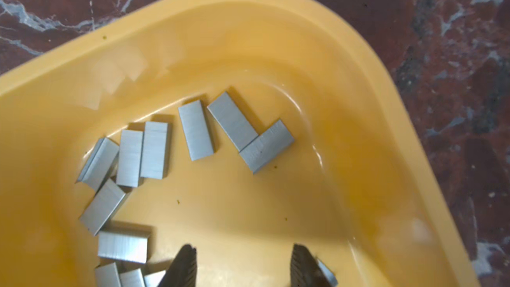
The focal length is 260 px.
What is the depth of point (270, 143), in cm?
13.2
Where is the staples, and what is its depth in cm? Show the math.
Pixel: (196, 129)
Edges: (188, 103), (203, 157)
Size in pixels = √((203 − 188)² + (157 − 103)²) = 56 px
Physical size ≈ 2.7 cm
Distance = focal length × physical size / size in pixels = 260 × 2.7 / 56 = 12.5 cm
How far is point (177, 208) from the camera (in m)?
0.138
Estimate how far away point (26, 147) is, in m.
0.108
